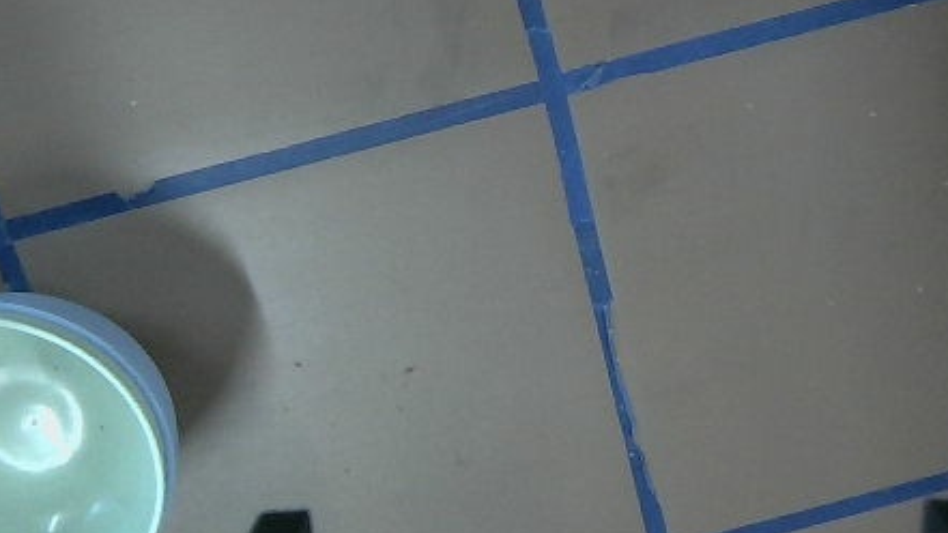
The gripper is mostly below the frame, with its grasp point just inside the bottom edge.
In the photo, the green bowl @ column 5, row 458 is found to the left of the gripper.
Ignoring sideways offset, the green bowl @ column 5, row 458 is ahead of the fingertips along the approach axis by 27 centimeters.
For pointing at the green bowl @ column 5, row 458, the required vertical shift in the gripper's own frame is down.
